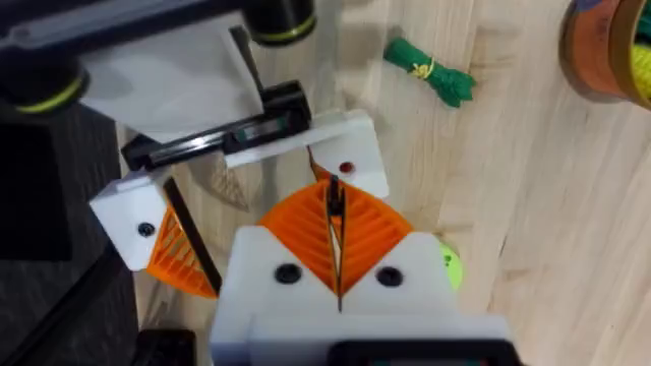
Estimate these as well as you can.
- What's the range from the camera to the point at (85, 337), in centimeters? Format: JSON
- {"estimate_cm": 165.4}
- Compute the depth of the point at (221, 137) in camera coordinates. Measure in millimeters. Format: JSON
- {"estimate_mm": 196}
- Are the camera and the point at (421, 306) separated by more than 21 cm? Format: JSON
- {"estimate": false}
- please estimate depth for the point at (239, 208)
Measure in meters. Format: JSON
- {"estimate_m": 0.422}
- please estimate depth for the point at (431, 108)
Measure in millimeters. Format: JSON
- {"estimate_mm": 397}
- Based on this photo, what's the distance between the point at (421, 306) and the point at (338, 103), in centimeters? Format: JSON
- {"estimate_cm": 30.4}
